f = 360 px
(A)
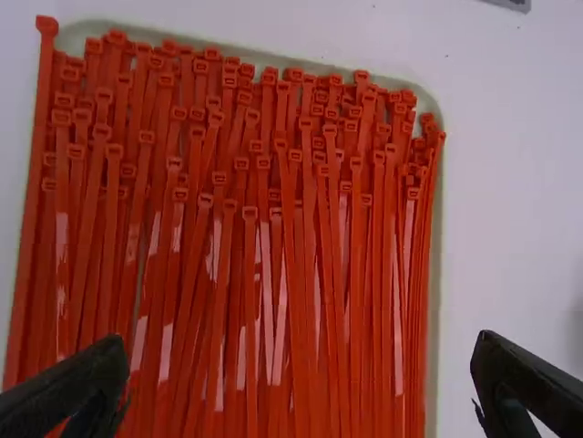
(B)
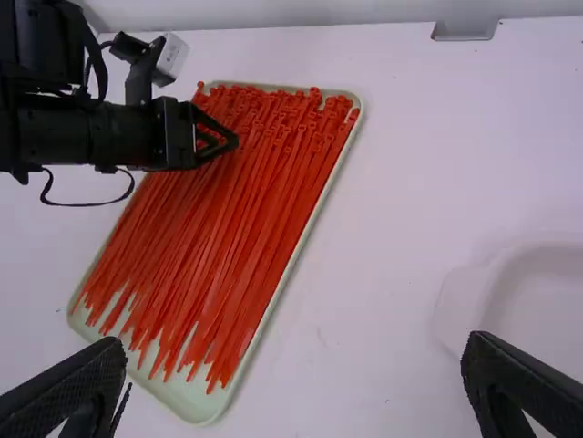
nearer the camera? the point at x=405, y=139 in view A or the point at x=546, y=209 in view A The point at x=405, y=139 in view A.
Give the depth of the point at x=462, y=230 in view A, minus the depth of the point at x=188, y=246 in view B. -12.3 cm.
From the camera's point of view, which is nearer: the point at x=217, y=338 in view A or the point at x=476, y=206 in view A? The point at x=217, y=338 in view A.
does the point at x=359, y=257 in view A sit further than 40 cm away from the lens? No.
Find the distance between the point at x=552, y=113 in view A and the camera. Approx. 31.3 cm.
